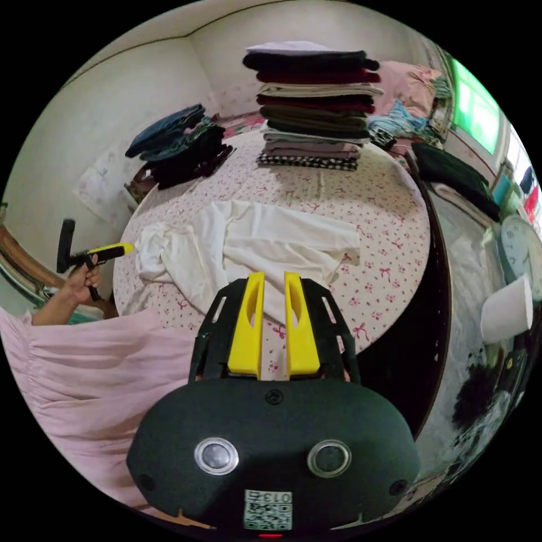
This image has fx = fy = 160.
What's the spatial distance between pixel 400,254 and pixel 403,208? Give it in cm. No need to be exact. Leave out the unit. 15
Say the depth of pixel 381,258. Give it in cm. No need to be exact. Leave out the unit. 25
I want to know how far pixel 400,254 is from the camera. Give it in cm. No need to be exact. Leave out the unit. 25
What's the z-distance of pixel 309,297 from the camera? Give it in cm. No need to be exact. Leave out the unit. 9
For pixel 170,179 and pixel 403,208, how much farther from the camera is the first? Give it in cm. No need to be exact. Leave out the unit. 24
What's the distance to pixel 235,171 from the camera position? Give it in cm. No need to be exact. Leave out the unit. 48
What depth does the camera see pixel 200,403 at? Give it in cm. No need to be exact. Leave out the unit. 4
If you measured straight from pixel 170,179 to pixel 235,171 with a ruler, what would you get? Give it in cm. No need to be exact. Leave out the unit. 32
